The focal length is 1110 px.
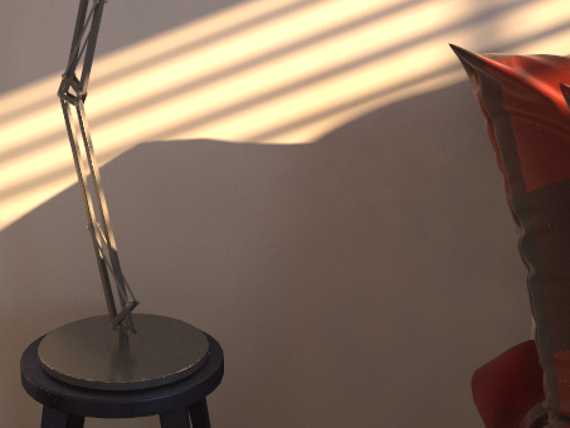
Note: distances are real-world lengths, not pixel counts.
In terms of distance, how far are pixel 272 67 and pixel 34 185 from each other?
19.3 inches

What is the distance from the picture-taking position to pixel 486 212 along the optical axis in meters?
2.03

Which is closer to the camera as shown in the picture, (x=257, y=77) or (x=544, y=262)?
(x=544, y=262)

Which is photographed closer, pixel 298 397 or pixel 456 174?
pixel 456 174

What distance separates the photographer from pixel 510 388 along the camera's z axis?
1871mm

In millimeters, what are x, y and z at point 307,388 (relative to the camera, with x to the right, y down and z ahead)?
(41, 330, 2140)

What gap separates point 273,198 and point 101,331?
15.7 inches

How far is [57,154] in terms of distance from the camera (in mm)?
2011

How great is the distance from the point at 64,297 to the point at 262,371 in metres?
0.40

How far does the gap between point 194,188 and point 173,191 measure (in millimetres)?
40

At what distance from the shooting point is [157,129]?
2.00 m

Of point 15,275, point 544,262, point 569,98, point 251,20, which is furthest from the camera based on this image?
point 15,275

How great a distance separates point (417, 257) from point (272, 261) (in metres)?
0.26

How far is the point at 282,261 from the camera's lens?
2.07m

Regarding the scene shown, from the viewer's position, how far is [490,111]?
178cm

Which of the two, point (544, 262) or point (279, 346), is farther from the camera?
point (279, 346)

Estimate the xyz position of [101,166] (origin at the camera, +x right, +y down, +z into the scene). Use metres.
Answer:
(-0.34, -0.09, 2.02)

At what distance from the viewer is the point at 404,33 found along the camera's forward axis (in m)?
1.94

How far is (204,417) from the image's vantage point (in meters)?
2.00

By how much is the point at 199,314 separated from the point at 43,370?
0.41 metres

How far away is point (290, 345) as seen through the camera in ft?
6.94

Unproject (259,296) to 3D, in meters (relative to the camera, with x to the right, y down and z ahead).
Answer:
(-0.05, 0.15, 2.09)

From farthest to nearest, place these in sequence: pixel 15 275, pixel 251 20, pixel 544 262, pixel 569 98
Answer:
pixel 15 275 > pixel 251 20 > pixel 544 262 > pixel 569 98
